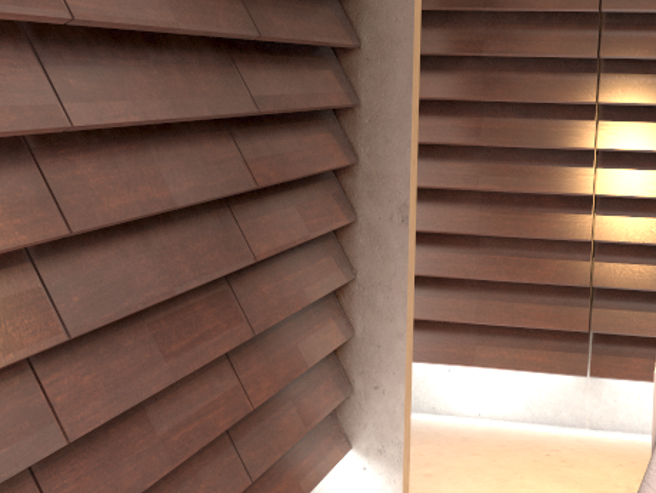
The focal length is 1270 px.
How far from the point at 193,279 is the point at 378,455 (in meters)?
1.59

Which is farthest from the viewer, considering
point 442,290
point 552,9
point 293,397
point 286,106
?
point 442,290

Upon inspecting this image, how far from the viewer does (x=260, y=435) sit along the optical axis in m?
3.47

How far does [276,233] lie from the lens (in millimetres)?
3438

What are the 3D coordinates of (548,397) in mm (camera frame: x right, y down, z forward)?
(952, 651, 5541)

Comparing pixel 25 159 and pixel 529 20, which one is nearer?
pixel 25 159

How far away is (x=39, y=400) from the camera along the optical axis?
2.29m

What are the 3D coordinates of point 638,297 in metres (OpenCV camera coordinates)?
(1.29, 0.21, 5.28)

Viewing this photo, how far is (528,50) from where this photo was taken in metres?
5.20

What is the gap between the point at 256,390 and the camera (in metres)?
3.34

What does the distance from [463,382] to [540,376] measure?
34 cm

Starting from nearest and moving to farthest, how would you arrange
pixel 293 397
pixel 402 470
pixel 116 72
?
1. pixel 116 72
2. pixel 293 397
3. pixel 402 470

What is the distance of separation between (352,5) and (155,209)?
1.68 m

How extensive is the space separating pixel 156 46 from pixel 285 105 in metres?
0.68

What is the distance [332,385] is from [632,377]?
5.58 ft

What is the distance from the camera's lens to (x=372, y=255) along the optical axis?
4165 millimetres

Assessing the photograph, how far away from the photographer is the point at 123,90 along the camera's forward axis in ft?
8.21

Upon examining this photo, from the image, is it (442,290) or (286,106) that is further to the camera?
(442,290)

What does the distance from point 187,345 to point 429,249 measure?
8.85 feet

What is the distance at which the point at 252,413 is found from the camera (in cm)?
349

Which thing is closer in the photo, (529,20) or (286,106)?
(286,106)

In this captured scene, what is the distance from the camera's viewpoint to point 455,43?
530 cm

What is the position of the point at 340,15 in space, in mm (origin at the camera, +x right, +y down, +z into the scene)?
(41, -741, 4014)
